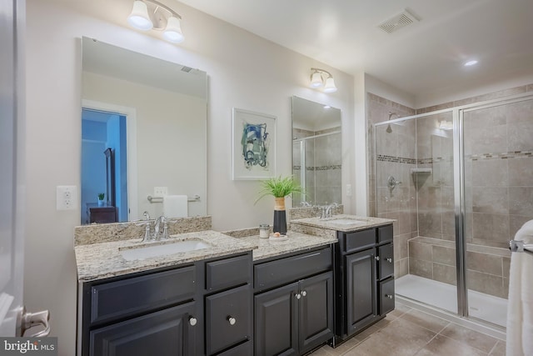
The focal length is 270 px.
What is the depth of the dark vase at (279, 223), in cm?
211.9
